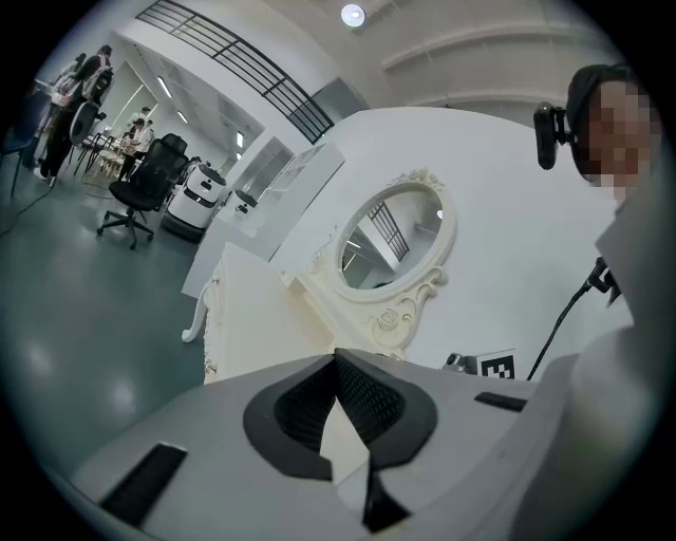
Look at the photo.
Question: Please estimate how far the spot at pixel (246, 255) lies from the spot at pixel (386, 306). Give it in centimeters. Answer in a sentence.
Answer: Taking depth into account, the spot at pixel (246, 255) and the spot at pixel (386, 306) are 73.2cm apart.

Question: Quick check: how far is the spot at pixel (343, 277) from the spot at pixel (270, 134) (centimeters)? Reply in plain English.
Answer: Straight-line distance, the spot at pixel (343, 277) to the spot at pixel (270, 134): 346.6cm.

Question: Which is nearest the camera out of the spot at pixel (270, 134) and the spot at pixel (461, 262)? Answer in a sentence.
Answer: Measured from the camera, the closer of the spot at pixel (270, 134) and the spot at pixel (461, 262) is the spot at pixel (461, 262).

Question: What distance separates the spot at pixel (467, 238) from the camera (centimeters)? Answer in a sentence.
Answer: The distance from the camera to the spot at pixel (467, 238) is 48.2cm.

